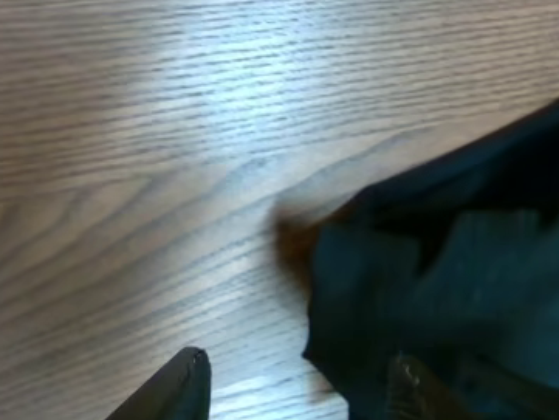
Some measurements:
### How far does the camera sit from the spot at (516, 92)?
It's roughly 27.8 cm from the lens.

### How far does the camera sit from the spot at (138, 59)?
It's roughly 23.0 cm from the lens.

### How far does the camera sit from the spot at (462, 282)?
It's roughly 27.4 cm from the lens.

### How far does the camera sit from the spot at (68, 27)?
It's roughly 22.1 cm from the lens.

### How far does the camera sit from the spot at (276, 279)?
It's roughly 26.9 cm from the lens.

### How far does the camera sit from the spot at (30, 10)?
It's roughly 21.7 cm from the lens.

